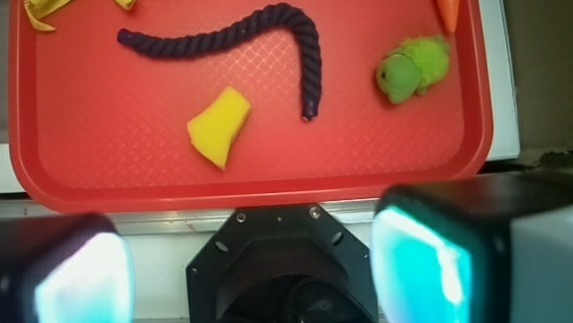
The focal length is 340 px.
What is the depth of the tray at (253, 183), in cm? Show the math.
True size ≈ 39.8 cm
Edges: (10, 43), (479, 28)
Size in pixels = √((479 − 10)² + (43 − 28)²) = 469 px
Depth = focal length × true size ÷ size in pixels = 340 × 39.8 ÷ 469 = 28.9 cm
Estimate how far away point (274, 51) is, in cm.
28.7
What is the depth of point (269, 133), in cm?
28.2
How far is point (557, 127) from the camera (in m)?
0.254
